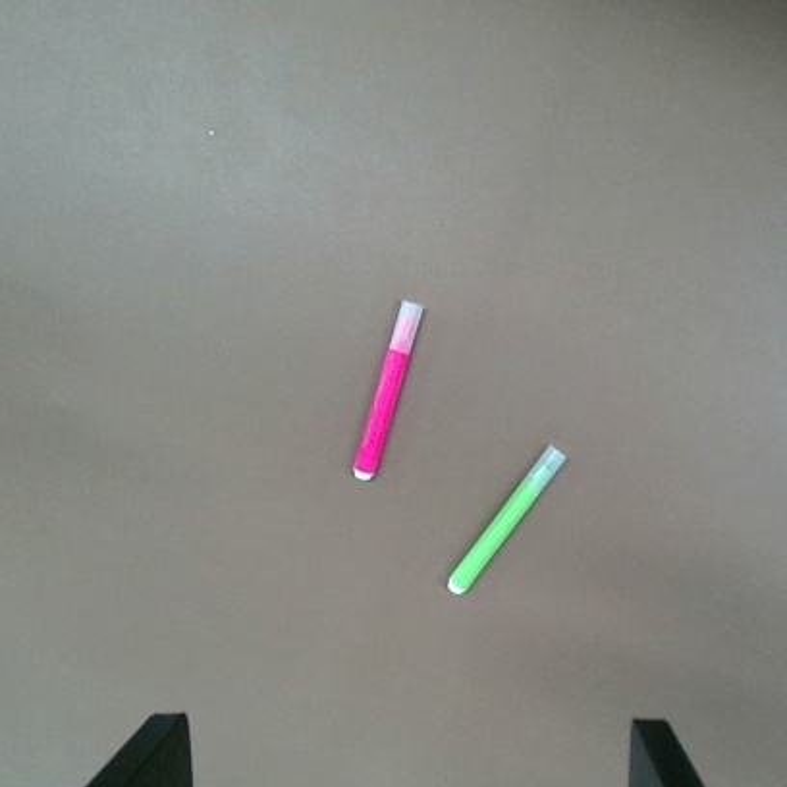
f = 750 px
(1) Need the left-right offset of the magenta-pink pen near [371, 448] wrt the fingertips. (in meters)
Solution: 0.06 meters left.
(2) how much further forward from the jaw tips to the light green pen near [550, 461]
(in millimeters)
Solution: 385 millimeters.
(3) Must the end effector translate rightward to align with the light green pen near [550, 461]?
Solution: Yes.
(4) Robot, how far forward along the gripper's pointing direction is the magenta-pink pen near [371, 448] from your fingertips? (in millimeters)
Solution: 390 millimeters.
